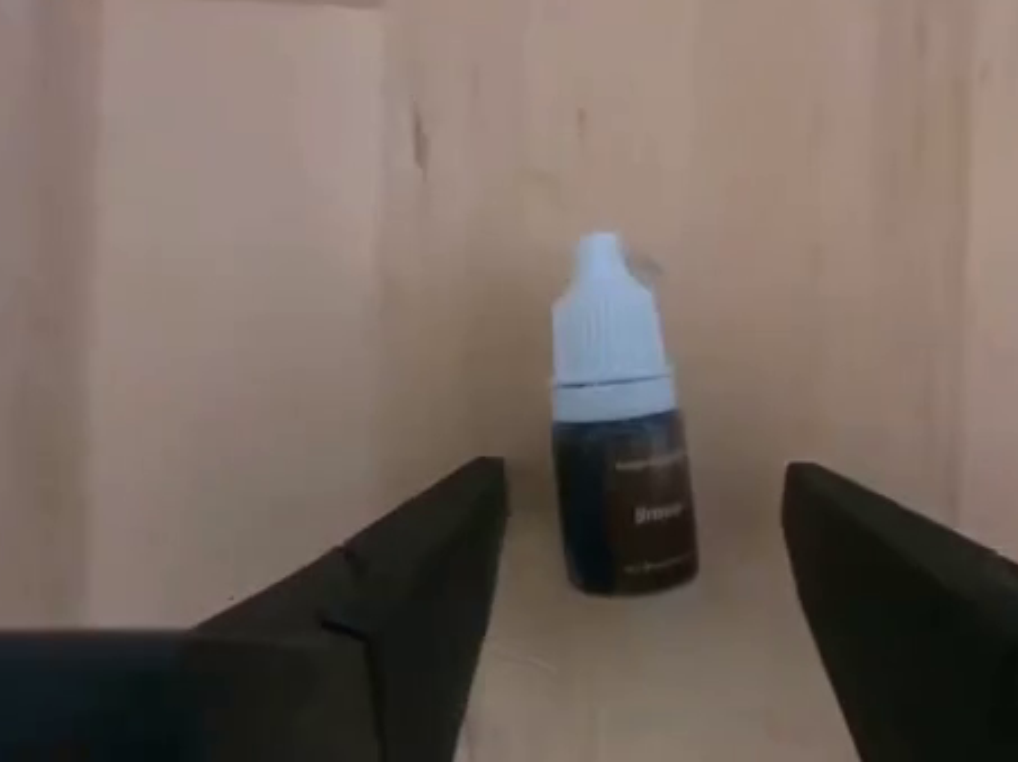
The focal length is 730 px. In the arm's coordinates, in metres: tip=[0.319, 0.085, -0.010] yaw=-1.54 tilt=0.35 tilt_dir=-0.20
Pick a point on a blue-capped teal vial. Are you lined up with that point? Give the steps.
Blue-capped teal vial: at (621, 450)
Where the gripper would land: (658, 485)
Offset right in the picture ≈ -0.008 m
Offset up in the picture ≈ 0.007 m
Picture right, in the arm's axes = (cos(yaw), sin(yaw)) = (cos(-1.54), sin(-1.54)) = (0.031, -1.000)
Picture up, in the arm's axes = (-sin(yaw), cos(yaw)) = (1.000, 0.031)
Move = offset right × picture right + offset up × picture up = -0.008 × (0.031, -1.000) + 0.007 × (1.000, 0.031) = (0.007, 0.008) m
Goal = tip + move = (0.319, 0.085) + (0.007, 0.008) = (0.326, 0.093) m
Distance to move = √(0.007² + 0.008²) = 0.011 m
Lined up (within 0.02 m)? 0.011 < 0.02, so yes
